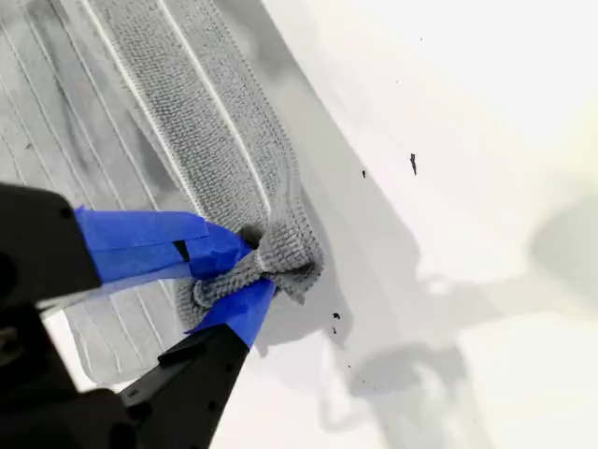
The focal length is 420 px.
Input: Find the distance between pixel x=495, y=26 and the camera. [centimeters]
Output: The depth is 14.6 centimeters.
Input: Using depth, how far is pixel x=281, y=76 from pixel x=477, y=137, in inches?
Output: Roughly 3.4 inches.
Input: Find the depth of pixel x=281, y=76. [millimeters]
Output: Roughly 188 millimeters from the viewpoint.
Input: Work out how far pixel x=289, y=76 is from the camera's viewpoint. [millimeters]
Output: About 187 millimeters.
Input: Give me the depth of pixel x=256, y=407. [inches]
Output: 9.6 inches or so.
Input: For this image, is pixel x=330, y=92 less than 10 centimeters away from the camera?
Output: No.
